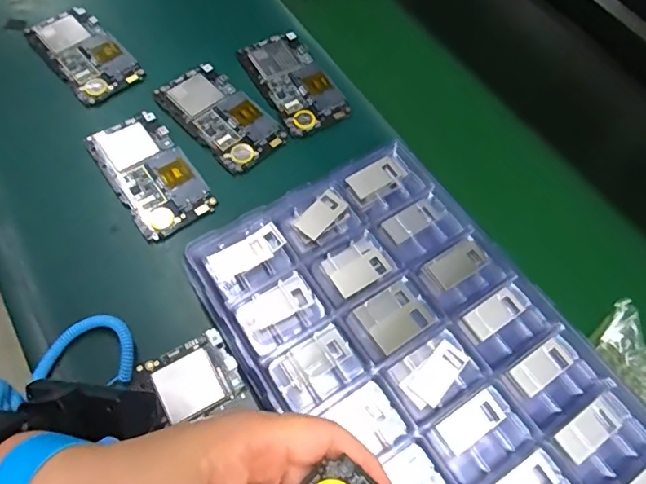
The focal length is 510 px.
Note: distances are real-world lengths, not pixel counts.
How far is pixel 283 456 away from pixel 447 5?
0.80 m

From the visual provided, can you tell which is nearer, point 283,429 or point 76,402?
point 283,429

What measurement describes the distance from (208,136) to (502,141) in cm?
39.5

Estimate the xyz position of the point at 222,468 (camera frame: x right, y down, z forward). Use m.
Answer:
(-0.039, 0.088, 0.199)

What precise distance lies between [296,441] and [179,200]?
276 mm

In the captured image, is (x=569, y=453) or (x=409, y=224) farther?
(x=409, y=224)

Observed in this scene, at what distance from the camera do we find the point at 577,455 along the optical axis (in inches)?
12.95

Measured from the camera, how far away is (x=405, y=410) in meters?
0.34

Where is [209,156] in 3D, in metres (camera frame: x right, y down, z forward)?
(-0.103, -0.078, 0.465)

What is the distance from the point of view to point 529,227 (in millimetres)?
659

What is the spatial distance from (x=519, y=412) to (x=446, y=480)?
0.218 feet

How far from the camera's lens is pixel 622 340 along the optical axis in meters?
0.39

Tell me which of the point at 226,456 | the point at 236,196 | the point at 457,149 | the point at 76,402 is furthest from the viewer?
the point at 457,149

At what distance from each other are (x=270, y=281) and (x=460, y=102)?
0.42 meters

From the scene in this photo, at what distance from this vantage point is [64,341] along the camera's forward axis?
0.37 meters

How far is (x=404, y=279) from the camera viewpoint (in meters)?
0.38

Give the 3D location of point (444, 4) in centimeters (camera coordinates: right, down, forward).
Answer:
(19.5, -38.4, 82.5)

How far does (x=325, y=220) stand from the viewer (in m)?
0.40

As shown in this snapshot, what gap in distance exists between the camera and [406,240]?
398 mm

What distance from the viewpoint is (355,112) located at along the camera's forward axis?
19.40 inches

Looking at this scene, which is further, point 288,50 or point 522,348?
point 288,50

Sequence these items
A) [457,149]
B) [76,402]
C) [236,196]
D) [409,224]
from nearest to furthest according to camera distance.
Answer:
[76,402]
[409,224]
[236,196]
[457,149]

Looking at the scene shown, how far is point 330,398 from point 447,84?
18.56 inches
